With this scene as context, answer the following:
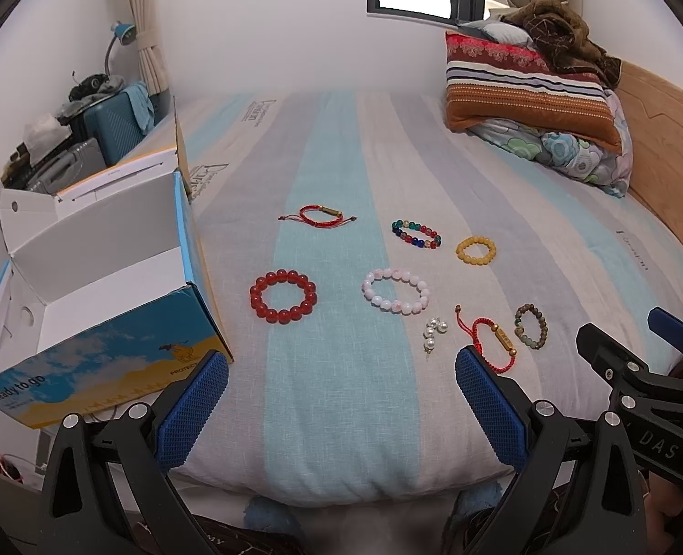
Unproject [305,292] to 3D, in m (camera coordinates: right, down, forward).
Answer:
(-0.041, 0.017, 0.319)

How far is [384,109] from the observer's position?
2.999 ft

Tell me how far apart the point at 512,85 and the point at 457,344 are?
907 mm

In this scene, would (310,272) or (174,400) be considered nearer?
(174,400)

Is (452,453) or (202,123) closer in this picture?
(452,453)

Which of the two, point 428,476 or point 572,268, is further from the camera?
point 572,268

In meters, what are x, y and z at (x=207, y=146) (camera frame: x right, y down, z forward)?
(-0.399, -0.387, 0.700)

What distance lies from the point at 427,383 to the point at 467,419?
55 millimetres

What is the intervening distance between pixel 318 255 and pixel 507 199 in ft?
1.408

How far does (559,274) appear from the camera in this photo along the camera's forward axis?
0.347 meters

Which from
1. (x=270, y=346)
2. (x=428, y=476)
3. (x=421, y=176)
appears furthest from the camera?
(x=421, y=176)

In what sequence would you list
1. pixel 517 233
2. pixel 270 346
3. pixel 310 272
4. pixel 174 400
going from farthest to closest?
pixel 517 233
pixel 310 272
pixel 270 346
pixel 174 400

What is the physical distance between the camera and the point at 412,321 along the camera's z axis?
0.971 feet

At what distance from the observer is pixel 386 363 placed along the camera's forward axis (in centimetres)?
26.2

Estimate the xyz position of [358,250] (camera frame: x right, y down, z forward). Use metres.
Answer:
(0.022, -0.036, 0.368)

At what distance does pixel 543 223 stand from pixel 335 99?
3.035 ft

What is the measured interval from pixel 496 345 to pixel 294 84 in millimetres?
1264

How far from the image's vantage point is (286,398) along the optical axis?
23.7 centimetres

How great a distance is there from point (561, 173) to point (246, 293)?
1.006m

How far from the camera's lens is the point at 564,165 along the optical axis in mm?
652

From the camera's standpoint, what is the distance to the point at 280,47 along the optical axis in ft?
2.945

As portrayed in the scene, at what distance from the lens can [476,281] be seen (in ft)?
1.103

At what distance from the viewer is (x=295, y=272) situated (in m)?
0.334
